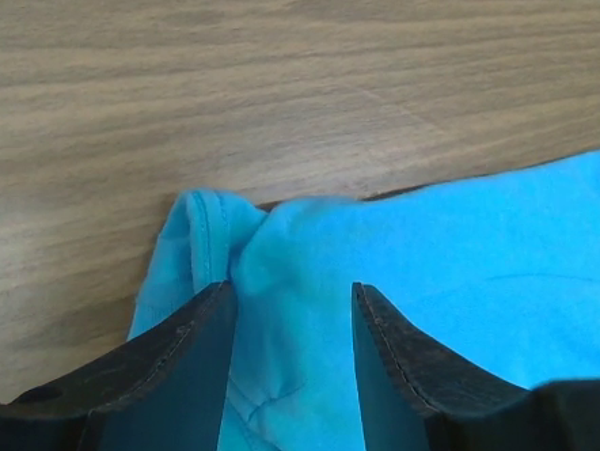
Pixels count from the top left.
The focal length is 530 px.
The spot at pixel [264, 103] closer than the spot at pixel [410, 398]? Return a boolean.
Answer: false
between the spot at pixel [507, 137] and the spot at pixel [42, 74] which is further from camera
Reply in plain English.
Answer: Probably the spot at pixel [507, 137].
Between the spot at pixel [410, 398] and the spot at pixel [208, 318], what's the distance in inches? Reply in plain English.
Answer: About 2.2 in apart.
